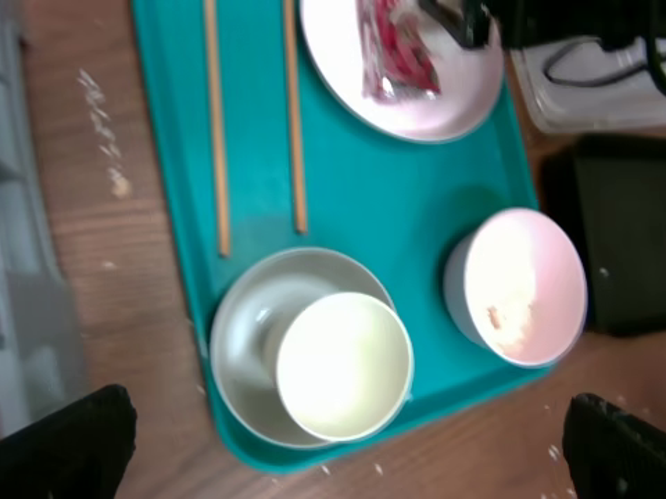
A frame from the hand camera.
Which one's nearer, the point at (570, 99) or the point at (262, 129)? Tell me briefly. Pretty sure it's the point at (262, 129).
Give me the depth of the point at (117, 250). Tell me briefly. Its depth is about 0.292 m.
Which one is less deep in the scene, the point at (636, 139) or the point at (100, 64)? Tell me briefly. The point at (100, 64) is in front.
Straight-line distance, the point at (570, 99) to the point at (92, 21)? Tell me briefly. They're about 0.411 m apart.
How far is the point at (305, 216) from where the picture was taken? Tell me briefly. 0.334 m.
